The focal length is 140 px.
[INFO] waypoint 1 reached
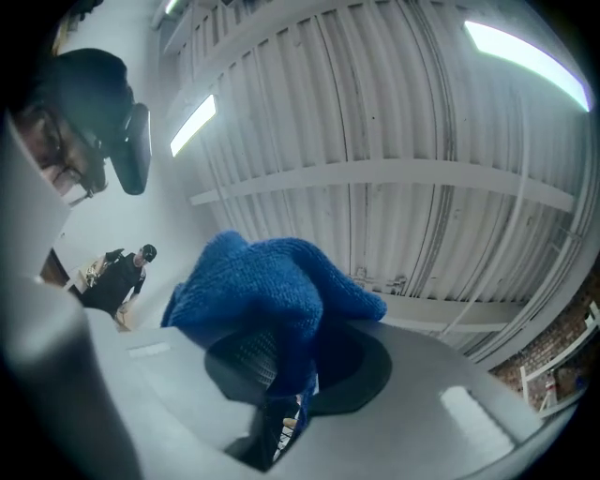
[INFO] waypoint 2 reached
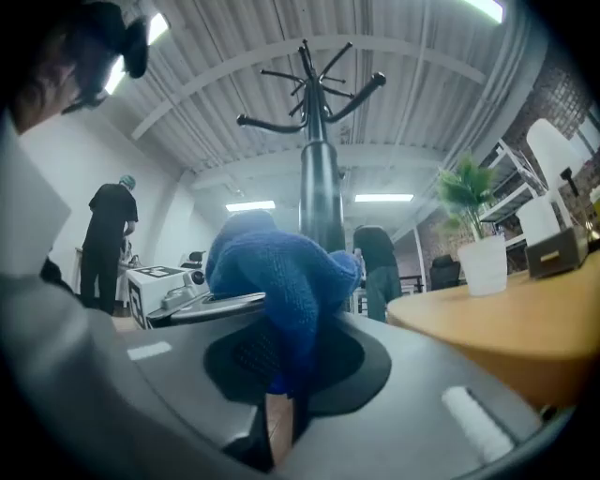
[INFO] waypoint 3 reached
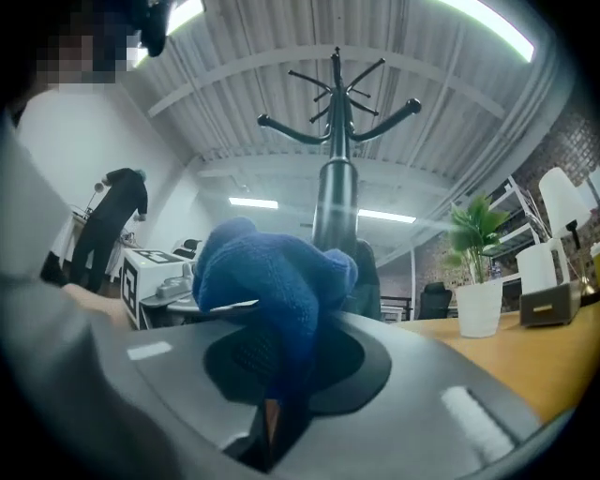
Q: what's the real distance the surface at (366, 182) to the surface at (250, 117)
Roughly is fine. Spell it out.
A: two hundred thirty-seven centimetres
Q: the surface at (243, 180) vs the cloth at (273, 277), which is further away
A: the surface at (243, 180)
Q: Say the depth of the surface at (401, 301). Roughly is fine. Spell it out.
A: three hundred twenty-nine centimetres
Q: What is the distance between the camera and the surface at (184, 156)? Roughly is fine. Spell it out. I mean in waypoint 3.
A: two hundred twenty-three centimetres
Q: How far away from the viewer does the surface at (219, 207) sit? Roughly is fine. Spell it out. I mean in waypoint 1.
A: two hundred forty-two centimetres
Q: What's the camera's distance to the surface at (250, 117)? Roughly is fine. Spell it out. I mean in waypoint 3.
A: one hundred seventy-two centimetres
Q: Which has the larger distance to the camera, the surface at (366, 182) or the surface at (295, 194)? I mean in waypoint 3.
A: the surface at (295, 194)
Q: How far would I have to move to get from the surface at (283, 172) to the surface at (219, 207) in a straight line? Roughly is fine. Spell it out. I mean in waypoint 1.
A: one hundred eighty-six centimetres
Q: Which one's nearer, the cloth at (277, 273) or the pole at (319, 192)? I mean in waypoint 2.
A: the cloth
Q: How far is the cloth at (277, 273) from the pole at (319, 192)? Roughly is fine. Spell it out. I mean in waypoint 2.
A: eleven centimetres
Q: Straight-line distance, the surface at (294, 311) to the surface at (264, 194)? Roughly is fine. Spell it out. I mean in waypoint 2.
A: three hundred seventy-six centimetres
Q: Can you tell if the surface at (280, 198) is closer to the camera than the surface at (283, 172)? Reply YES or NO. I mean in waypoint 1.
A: NO
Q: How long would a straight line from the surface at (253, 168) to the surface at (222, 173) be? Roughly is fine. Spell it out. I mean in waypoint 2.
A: seventy centimetres
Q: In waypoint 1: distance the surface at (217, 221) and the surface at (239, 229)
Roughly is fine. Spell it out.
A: seventy-four centimetres
